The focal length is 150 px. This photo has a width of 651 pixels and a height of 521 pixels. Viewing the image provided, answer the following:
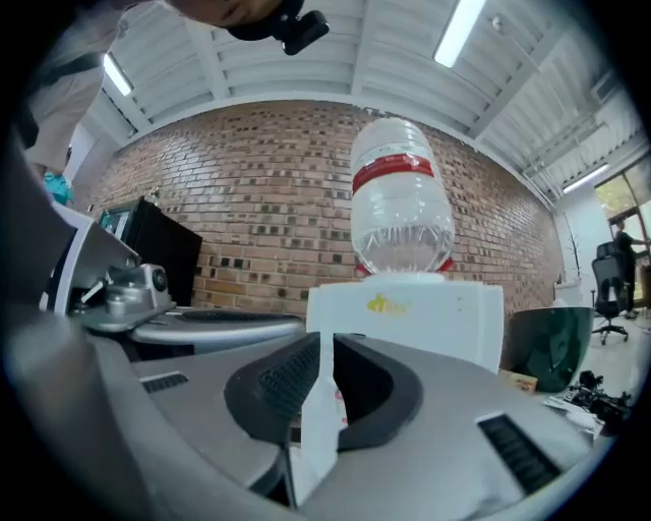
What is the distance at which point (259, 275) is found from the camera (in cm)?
66.9

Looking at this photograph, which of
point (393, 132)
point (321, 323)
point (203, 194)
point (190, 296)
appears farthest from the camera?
point (203, 194)

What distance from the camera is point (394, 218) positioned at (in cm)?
25.3

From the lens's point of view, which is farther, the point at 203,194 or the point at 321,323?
the point at 203,194

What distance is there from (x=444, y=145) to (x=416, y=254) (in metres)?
1.599

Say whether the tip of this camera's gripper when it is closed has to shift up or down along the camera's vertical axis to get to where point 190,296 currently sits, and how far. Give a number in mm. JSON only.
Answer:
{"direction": "down", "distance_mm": 144}

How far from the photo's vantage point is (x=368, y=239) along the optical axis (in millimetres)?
292

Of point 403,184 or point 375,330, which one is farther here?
point 403,184

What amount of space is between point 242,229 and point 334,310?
26.76 inches

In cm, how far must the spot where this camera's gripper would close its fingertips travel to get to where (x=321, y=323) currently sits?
14.8

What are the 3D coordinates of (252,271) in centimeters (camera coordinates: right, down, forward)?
(-34.2, 6.6, 67.0)

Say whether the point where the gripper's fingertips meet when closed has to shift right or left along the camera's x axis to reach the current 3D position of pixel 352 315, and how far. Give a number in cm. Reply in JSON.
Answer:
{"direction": "right", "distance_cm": 4.5}

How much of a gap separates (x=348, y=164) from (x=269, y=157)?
49.1 centimetres

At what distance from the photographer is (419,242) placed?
0.797 feet

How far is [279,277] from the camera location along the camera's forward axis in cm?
67.4

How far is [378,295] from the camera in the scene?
0.655ft

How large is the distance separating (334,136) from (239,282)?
107.6 centimetres

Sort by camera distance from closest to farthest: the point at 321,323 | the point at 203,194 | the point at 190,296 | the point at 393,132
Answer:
1. the point at 321,323
2. the point at 393,132
3. the point at 190,296
4. the point at 203,194

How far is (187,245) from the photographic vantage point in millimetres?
560

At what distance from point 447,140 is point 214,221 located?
206.0cm

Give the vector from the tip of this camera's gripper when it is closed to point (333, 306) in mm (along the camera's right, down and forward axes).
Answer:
(17, 26, 131)

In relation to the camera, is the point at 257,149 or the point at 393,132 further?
the point at 257,149

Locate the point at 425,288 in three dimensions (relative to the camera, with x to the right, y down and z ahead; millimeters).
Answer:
(121, 39, 168)

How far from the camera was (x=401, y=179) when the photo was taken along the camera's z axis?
25.8cm

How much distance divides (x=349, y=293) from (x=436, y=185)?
0.899 ft

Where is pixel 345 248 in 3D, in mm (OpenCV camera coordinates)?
(89, -39, 727)

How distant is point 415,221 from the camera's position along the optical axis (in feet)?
0.782
